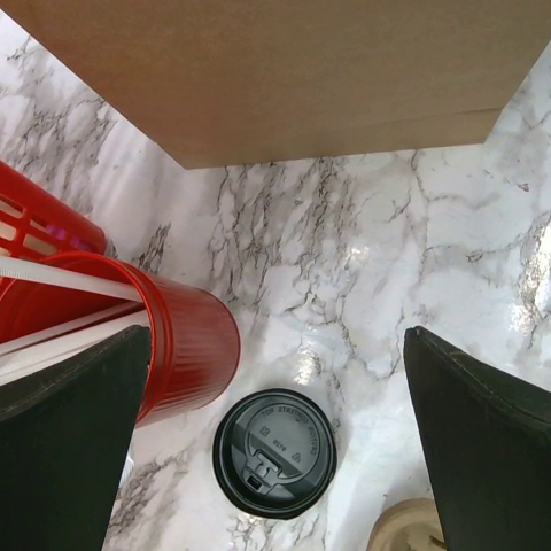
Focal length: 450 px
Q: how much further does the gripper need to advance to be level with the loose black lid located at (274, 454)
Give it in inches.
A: 1.5 inches in the pointing direction.
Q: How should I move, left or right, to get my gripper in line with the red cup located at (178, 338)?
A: Left, as far as I can tell.
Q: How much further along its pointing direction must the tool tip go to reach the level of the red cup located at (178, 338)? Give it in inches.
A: Approximately 2.5 inches.
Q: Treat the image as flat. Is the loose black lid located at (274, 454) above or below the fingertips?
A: The loose black lid located at (274, 454) appears below the fingertips in the image.
